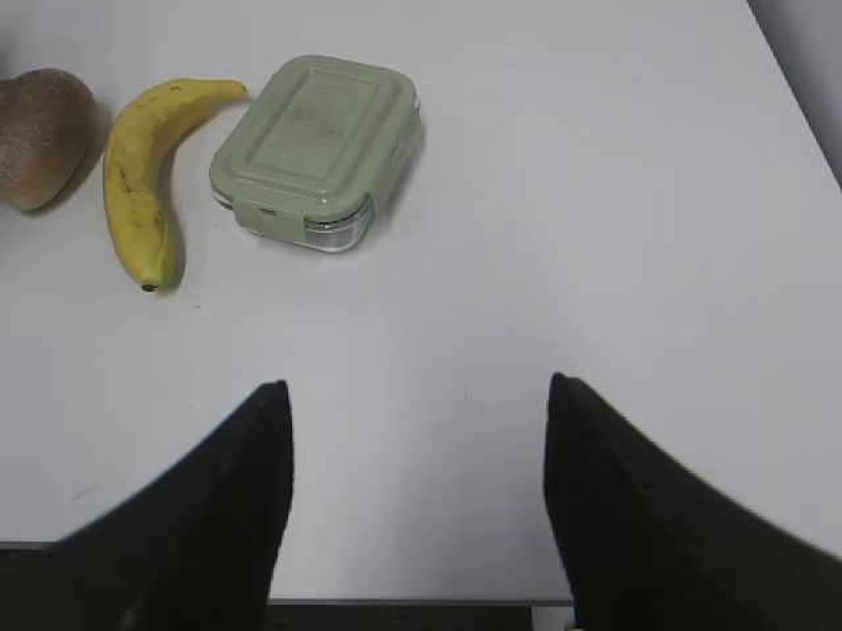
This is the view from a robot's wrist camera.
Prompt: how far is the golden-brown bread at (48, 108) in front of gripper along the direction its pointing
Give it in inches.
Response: The fingertips would come level with the golden-brown bread at (48, 108) after a forward move of 13.7 inches.

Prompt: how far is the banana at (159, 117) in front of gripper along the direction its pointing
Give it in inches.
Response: The fingertips would come level with the banana at (159, 117) after a forward move of 14.7 inches.

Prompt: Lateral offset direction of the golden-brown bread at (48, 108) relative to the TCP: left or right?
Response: The golden-brown bread at (48, 108) lies to the gripper's left.

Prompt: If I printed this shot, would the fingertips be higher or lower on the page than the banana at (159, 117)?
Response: The fingertips are lower in the shot.

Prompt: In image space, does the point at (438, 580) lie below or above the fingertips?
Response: In the picture, the point at (438, 580) is below the fingertips.

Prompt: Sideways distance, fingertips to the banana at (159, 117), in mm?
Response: Compared with the fingertips, the banana at (159, 117) sits off to the side by 175 millimeters left.

